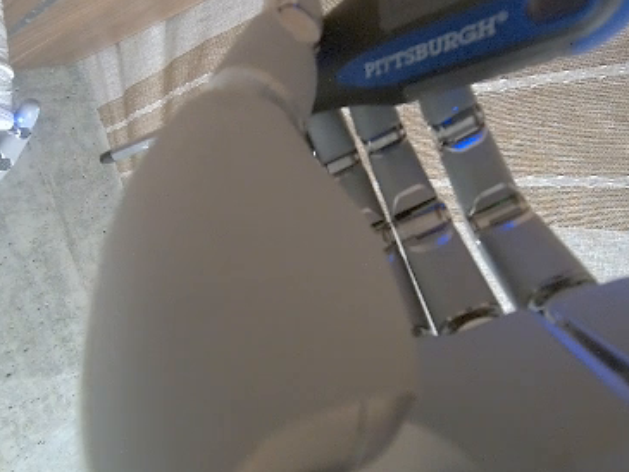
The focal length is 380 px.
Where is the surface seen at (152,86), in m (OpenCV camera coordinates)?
(-0.336, -0.282, 0.771)

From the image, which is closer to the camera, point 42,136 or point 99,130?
point 42,136

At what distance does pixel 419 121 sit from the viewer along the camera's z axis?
524 mm

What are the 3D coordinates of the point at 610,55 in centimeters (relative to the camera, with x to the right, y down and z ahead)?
(29.3, -16.4, 40.7)

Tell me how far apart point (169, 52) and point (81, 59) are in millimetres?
312

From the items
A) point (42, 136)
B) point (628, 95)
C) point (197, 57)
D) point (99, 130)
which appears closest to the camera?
point (628, 95)

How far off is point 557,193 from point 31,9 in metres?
0.688

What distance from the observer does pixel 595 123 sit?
42.9 cm

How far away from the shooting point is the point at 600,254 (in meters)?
0.465

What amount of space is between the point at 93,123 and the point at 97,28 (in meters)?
0.346

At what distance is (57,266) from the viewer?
0.860m

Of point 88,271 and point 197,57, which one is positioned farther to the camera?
point 88,271

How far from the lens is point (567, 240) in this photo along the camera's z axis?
0.478 metres

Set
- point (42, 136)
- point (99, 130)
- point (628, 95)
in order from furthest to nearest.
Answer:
point (99, 130), point (42, 136), point (628, 95)

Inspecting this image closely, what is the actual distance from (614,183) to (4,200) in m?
1.049

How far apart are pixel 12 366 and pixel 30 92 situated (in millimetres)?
561

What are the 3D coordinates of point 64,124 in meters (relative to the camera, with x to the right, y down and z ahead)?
(-0.595, -0.242, 0.871)

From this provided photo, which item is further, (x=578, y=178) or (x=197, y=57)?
(x=197, y=57)

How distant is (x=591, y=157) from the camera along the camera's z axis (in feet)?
1.444

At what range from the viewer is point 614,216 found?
44.6 cm

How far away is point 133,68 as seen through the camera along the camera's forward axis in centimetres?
78.2

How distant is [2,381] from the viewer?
2.544ft

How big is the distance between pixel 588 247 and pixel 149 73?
2.579 ft
